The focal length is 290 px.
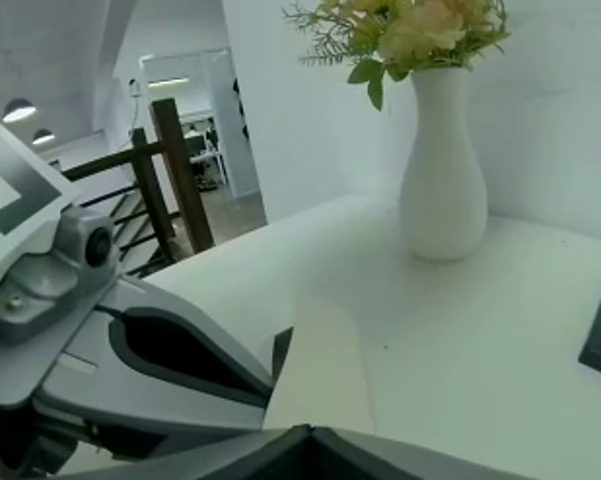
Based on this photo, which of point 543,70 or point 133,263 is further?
point 133,263

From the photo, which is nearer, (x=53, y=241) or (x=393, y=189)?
(x=53, y=241)

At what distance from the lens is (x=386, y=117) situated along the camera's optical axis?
519 millimetres

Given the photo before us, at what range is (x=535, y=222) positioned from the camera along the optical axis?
359mm

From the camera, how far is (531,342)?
176mm

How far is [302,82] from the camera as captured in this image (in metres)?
0.65

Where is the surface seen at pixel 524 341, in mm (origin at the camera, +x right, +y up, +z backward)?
(170, -72, -180)

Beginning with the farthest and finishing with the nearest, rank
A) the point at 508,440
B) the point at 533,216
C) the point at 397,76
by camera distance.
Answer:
the point at 533,216
the point at 397,76
the point at 508,440

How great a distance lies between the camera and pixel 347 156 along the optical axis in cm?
62.6

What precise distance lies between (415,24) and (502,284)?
24.8 cm

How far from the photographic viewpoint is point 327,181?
703 millimetres

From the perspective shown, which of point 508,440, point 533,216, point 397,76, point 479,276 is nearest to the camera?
point 508,440

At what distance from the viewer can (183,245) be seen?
95.35 inches

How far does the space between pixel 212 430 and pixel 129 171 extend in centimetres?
221.7

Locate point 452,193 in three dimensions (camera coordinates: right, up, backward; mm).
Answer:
(151, 50, -277)

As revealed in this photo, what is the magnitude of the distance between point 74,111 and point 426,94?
21.437 ft

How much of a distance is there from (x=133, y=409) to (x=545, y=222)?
19.46 inches

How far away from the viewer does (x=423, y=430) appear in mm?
140

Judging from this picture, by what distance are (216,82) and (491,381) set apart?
5.08 m

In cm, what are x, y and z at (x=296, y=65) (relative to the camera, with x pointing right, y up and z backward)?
(-1.1, 40.4, -64.5)

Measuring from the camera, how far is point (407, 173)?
31.0 cm

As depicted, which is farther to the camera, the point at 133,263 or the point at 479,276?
the point at 133,263

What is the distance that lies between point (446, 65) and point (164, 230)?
2.12 m
